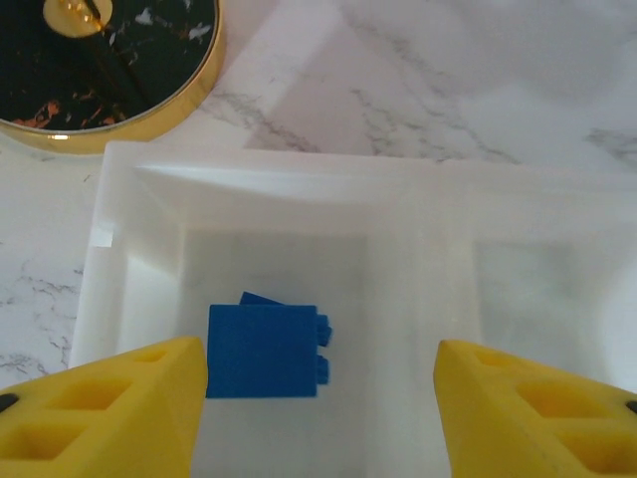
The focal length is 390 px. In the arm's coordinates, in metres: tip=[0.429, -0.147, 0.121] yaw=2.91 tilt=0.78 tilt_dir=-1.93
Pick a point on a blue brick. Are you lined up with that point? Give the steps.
Blue brick: at (264, 351)
Going straight down, the gripper lands at: (305, 352)
Error right in the picture ≈ -0.015 m
Error up in the picture ≈ 0.001 m
Picture right, in the arm's axes = (cos(yaw), sin(yaw)) = (cos(2.91), sin(2.91)) = (-0.973, 0.230)
Picture up, in the arm's axes = (-sin(yaw), cos(yaw)) = (-0.230, -0.973)
Move = error right × picture right + error up × picture up = -0.015 × (-0.973, 0.230) + 0.001 × (-0.230, -0.973) = (0.014, -0.004) m
Goal = tip + move = (0.429, -0.147) + (0.014, -0.004) = (0.443, -0.151) m
Distance to move = √(0.014² + (-0.004)²) = 0.015 m
Lined up (within 0.02 m)? 0.015 < 0.02, so yes
